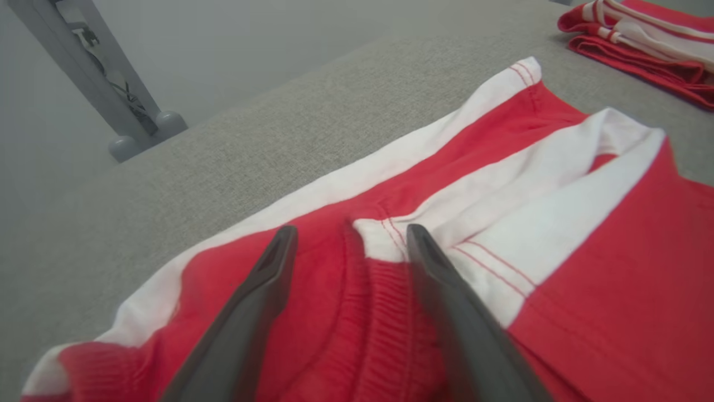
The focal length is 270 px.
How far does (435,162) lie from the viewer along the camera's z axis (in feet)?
0.499

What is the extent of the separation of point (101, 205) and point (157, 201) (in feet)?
0.117

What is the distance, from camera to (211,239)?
0.427 ft

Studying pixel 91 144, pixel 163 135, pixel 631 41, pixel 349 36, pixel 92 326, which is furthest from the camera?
pixel 349 36

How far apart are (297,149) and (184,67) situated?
366 millimetres

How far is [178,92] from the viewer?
1.381 ft

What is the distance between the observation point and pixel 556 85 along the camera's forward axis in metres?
0.202

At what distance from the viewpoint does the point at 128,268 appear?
4.98 inches

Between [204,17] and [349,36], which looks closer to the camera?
[204,17]

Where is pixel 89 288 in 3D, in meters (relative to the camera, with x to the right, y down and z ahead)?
(-0.125, 0.036, 0.120)

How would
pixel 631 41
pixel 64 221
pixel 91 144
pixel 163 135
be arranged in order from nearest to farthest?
pixel 64 221, pixel 631 41, pixel 91 144, pixel 163 135

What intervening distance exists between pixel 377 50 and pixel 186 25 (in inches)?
11.53

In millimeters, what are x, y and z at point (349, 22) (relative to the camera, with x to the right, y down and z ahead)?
(-18, -380, 542)

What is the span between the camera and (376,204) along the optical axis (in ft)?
0.428

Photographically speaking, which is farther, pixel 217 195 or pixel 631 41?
pixel 631 41

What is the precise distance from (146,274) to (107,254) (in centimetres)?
3.0

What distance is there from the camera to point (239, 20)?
412 mm

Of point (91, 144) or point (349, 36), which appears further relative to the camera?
point (349, 36)

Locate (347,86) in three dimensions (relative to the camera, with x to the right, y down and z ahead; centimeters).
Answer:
(-0.9, -10.6, 23.0)

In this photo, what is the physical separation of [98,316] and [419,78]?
26.1cm

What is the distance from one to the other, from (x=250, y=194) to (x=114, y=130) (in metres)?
0.398

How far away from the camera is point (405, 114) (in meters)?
0.198

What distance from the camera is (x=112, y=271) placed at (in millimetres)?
126
